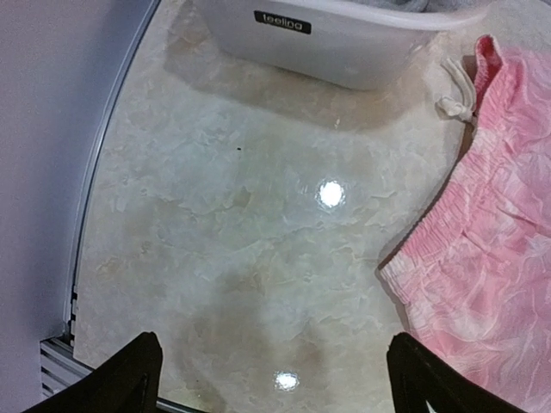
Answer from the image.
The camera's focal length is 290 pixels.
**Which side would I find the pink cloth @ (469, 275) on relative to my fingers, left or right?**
right

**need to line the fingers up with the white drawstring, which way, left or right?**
right

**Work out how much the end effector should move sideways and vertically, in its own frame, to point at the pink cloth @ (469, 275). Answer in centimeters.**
right: 19 centimeters; down: 8 centimeters

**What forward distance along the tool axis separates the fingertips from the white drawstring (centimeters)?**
22 centimeters

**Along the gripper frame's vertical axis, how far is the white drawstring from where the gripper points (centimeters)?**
up: 7 centimeters

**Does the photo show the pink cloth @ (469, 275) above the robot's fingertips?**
yes

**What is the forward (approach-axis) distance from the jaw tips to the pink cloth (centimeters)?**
12 centimeters

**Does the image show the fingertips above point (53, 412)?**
yes

